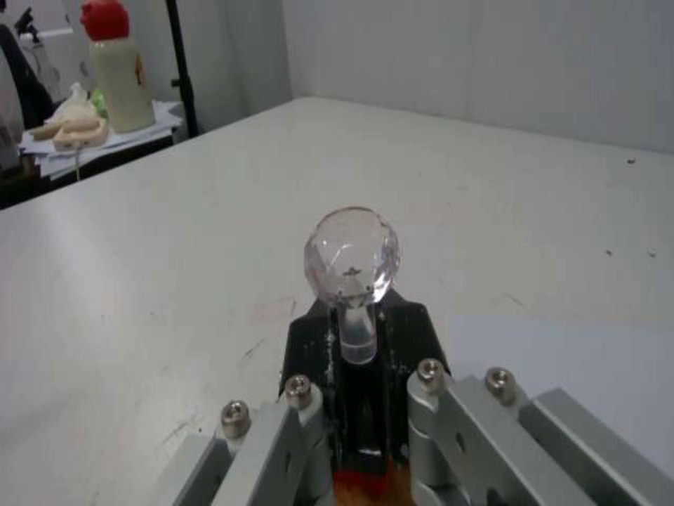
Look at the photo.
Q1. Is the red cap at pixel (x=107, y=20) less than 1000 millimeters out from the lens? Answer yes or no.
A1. yes

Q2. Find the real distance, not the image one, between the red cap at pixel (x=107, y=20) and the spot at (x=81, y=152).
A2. 193 millimeters

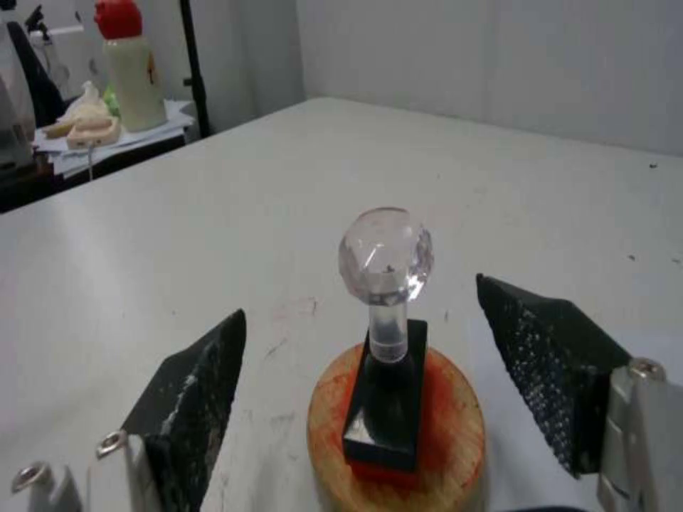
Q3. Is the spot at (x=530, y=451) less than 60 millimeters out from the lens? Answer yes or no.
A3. no

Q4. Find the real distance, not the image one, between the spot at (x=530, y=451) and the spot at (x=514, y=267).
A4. 117 millimeters

